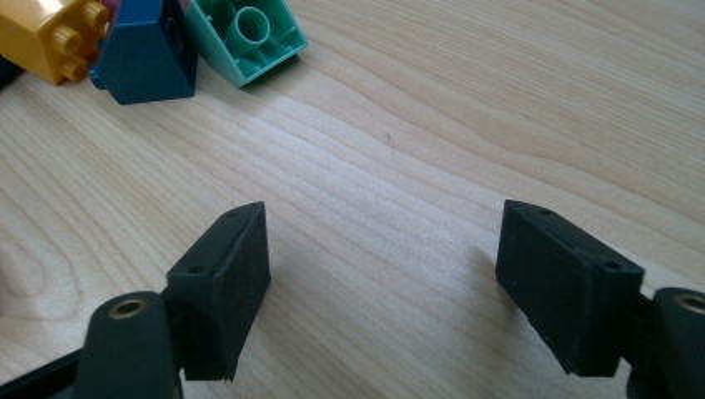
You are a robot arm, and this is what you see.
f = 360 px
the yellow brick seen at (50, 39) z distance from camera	12.7 centimetres
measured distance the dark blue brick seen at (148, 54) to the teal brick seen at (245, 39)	3.3 centimetres
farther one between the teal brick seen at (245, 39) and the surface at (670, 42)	The surface at (670, 42)
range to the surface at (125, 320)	5.6 centimetres
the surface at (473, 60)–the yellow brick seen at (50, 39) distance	15.9 centimetres
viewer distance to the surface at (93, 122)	13.5 centimetres
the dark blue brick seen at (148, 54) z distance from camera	12.2 centimetres
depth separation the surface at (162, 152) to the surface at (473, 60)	2.4 centimetres
